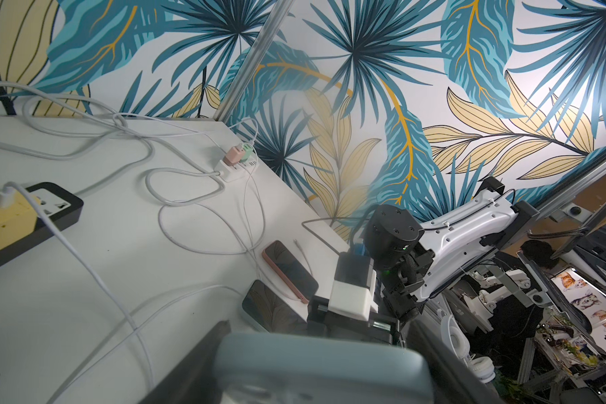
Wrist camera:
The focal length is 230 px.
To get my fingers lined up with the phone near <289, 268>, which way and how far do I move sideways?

left by 6.9 cm

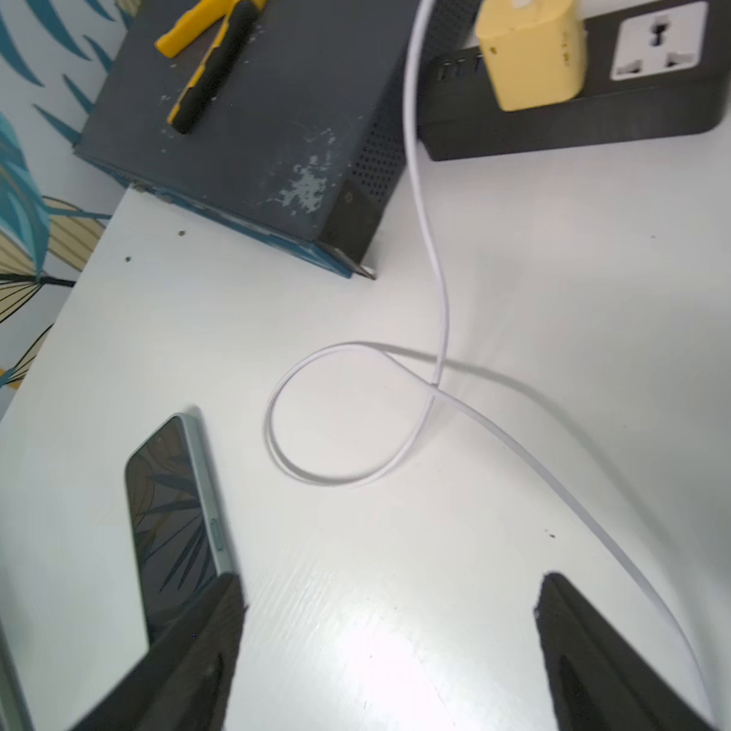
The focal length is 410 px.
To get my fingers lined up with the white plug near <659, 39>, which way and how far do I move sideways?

right by 12.6 cm

